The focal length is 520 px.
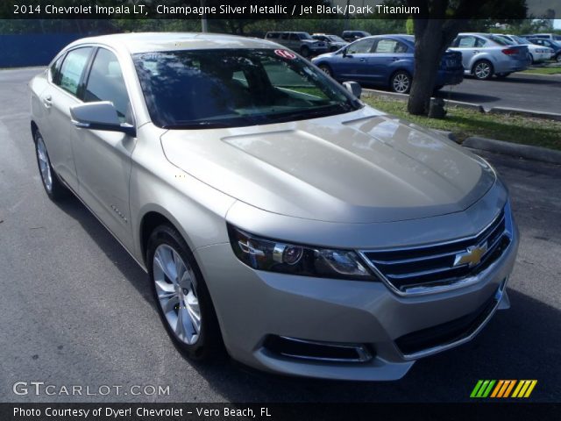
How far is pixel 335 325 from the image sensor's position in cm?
227

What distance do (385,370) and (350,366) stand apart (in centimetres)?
16

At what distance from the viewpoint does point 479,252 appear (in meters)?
2.50

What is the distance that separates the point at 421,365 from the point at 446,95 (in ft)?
41.2

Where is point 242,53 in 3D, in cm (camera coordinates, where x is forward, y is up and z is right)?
(407, 122, -30)

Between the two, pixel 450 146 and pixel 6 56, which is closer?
pixel 450 146

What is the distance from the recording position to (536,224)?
192 inches

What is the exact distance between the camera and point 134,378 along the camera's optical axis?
288 cm

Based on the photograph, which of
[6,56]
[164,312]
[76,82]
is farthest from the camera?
[6,56]

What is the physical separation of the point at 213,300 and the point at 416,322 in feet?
3.11

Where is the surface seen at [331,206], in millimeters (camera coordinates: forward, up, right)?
(2416, 18, 237)

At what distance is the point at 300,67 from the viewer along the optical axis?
4402 mm

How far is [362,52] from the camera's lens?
15078 millimetres

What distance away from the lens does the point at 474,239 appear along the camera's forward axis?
247 cm

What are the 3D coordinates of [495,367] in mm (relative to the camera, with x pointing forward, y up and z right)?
(2914, -879, 1202)

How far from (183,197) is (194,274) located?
1.30 ft

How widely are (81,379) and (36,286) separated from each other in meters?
1.28

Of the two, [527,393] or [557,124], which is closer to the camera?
[527,393]

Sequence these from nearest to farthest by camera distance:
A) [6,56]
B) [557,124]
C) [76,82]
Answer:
1. [76,82]
2. [557,124]
3. [6,56]

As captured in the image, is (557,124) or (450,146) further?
(557,124)

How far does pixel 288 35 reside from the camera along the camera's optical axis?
31500 mm

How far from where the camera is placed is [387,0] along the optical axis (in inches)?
540

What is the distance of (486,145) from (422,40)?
3.02 m
